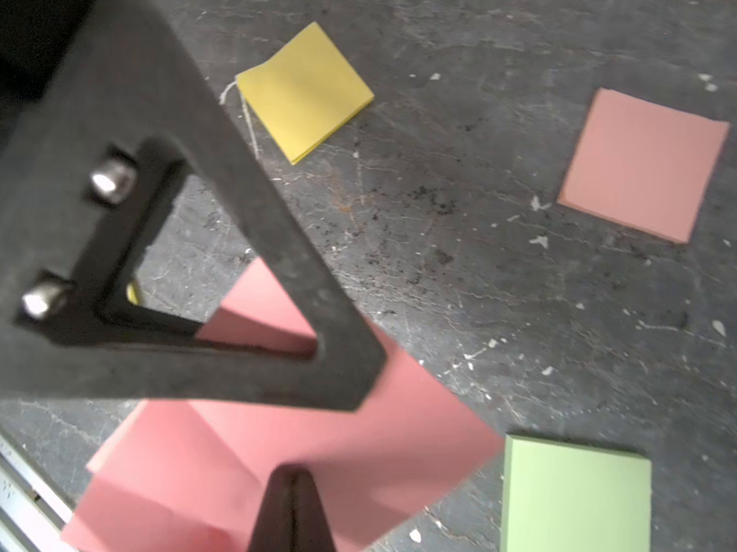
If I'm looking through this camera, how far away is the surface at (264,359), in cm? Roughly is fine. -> Roughly 7 cm.
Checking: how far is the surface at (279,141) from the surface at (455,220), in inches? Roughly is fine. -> The distance is about 6 in.
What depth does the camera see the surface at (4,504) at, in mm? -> Approximately 249 mm.
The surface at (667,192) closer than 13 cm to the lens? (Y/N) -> N
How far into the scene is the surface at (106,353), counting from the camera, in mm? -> Somewhere near 58 mm.
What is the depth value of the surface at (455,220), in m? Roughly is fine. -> Roughly 0.28 m from the viewpoint.
